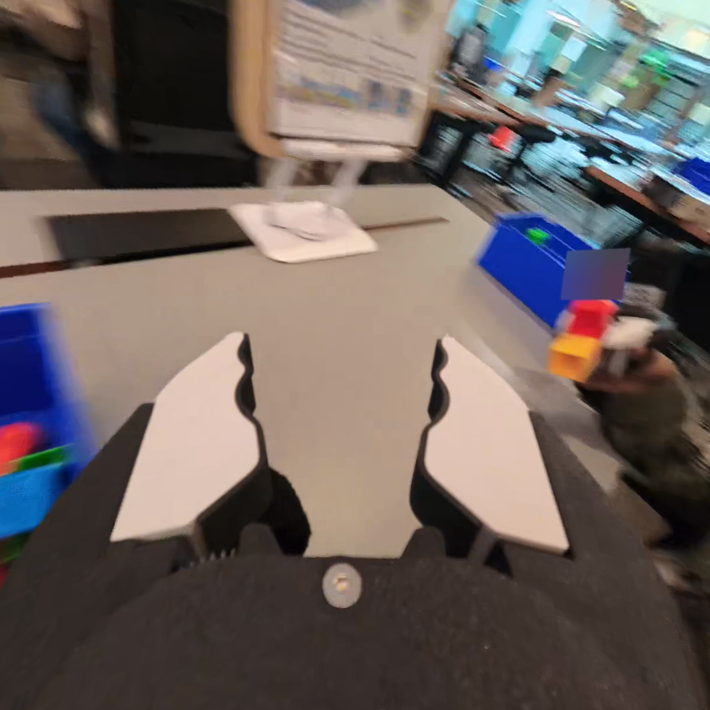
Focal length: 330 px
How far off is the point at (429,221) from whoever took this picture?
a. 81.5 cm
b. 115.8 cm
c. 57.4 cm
a. 81.5 cm
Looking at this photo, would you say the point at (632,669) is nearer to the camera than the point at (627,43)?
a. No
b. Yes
b. Yes
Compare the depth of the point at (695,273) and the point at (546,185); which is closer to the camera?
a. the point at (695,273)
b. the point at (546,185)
a. the point at (695,273)
